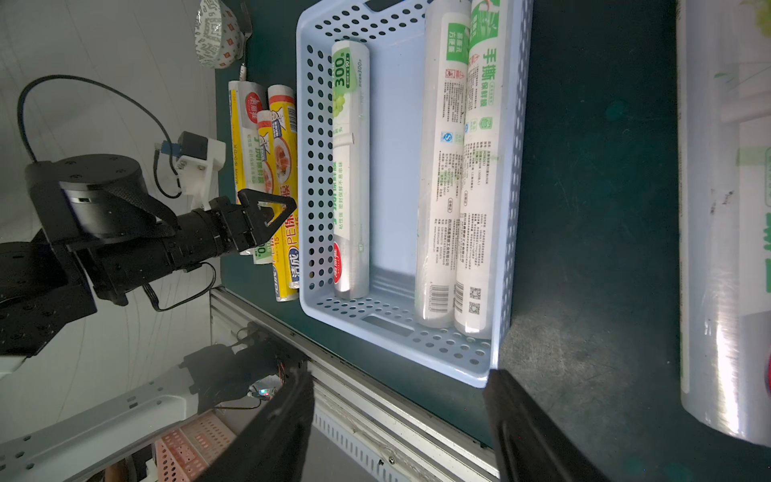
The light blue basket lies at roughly 32 cm from the camera.
